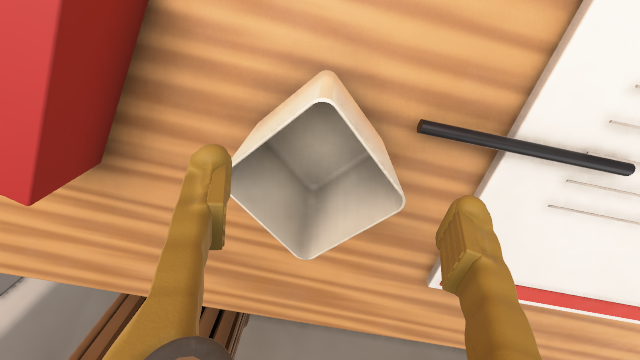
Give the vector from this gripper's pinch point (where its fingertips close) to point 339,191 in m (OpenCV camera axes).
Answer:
(0.008, 0.003, 0.119)

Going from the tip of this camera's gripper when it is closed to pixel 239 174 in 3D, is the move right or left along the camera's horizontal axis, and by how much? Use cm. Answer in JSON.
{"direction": "left", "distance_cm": 6.7}

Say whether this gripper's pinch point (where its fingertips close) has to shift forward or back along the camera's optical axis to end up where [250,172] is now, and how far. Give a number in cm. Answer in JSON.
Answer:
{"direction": "forward", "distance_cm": 8.0}

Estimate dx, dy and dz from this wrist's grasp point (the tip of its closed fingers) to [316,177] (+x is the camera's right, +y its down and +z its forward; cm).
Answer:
(-1.3, -1.0, 15.0)

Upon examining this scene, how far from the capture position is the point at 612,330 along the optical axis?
38.4 cm

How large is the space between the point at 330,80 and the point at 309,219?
0.117 metres

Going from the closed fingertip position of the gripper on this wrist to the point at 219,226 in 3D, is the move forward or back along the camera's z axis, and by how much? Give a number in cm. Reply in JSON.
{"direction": "back", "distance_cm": 3.7}

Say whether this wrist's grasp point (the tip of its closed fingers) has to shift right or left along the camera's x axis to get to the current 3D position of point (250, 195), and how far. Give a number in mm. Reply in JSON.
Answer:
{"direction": "left", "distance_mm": 58}

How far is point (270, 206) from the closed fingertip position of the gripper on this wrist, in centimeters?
9.1

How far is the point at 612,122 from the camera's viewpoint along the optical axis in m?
0.226

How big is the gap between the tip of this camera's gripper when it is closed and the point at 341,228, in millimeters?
79

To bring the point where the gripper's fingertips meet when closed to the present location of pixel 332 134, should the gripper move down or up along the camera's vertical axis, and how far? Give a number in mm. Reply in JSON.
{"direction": "up", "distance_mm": 49}

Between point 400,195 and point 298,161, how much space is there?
0.126 meters

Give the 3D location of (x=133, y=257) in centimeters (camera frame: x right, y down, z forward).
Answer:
(-23.5, 9.8, 35.6)

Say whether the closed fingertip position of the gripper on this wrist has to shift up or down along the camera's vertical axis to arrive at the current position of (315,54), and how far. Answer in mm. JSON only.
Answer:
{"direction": "up", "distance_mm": 110}

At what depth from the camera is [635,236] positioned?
29.0cm

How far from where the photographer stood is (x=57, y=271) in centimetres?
37.5

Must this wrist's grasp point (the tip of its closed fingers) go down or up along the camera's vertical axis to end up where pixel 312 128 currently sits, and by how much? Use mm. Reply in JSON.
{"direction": "up", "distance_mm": 54}

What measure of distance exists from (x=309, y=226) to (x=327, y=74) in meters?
0.123

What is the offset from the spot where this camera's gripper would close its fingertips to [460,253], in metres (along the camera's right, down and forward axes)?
(0.041, 0.019, -0.033)
